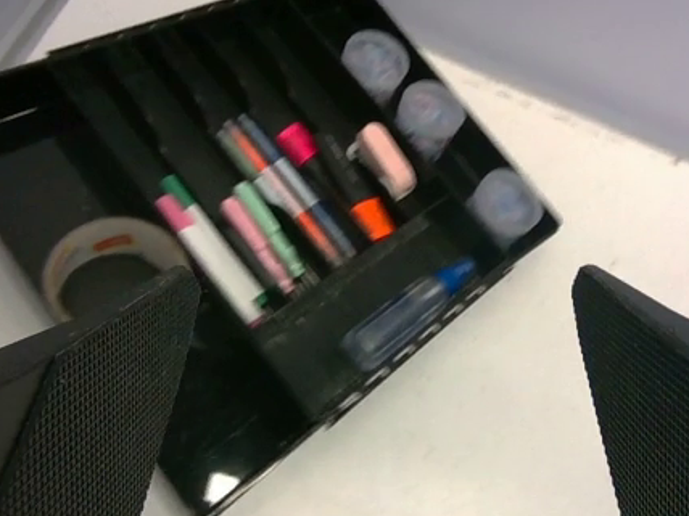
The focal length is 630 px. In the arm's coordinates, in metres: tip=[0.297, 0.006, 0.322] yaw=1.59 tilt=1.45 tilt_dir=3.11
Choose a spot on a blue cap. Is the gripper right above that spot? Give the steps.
Blue cap: at (454, 275)
Where the gripper would land: (218, 495)
Offset right in the image ~ 0.160 m
Offset up in the image ~ 0.176 m
Image right, in the arm's axes = (cos(yaw), sin(yaw)) = (cos(1.59), sin(1.59)) = (-0.019, 1.000)
Image up, in the arm's axes = (-sin(yaw), cos(yaw)) = (-1.000, -0.019)
Move = offset right * image right + offset up * image up = 0.160 * (-0.019, 1.000) + 0.176 * (-1.000, -0.019) = (-0.179, 0.157) m
Target = tip + move = (0.297, 0.006) + (-0.179, 0.157) = (0.118, 0.163) m
Length of the move = sqrt((-0.179)**2 + 0.157**2) = 0.238 m
Lined up (within 0.02 m)? 0.238 >= 0.02, so no
